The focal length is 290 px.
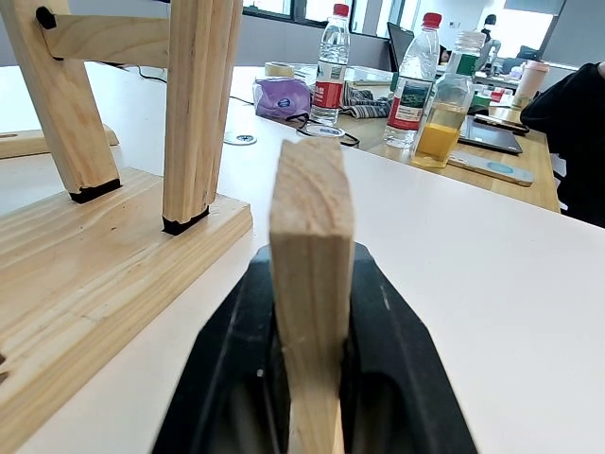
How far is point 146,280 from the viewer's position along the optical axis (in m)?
0.17

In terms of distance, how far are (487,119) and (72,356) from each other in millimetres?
1078

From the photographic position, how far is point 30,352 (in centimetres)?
12.8

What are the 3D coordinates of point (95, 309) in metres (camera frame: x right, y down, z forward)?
(-0.111, 0.039, 0.149)

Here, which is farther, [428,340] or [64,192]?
[64,192]

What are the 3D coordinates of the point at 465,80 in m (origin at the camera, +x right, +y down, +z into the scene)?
(0.254, -0.251, 0.472)

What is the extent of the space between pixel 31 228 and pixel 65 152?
57 millimetres

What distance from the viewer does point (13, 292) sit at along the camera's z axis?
150 mm

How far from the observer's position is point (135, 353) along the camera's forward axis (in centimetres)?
15.4

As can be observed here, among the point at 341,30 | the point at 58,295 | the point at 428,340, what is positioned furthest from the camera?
the point at 341,30

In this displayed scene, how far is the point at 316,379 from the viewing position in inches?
2.62

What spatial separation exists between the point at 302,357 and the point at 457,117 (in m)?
0.55

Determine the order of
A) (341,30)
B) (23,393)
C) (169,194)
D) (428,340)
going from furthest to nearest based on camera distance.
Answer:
(341,30) > (169,194) > (23,393) > (428,340)

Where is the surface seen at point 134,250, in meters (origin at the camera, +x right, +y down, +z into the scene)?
(-0.114, 0.010, 0.187)

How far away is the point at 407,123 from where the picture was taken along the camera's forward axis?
1.871ft

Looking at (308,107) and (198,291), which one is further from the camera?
(308,107)

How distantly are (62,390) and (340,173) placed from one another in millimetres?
161

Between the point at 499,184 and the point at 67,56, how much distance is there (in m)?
0.58

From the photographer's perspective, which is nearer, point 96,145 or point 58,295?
point 58,295

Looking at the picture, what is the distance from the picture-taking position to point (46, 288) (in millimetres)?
154

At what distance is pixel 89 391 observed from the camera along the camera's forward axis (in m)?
0.14

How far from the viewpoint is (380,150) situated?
57.5cm
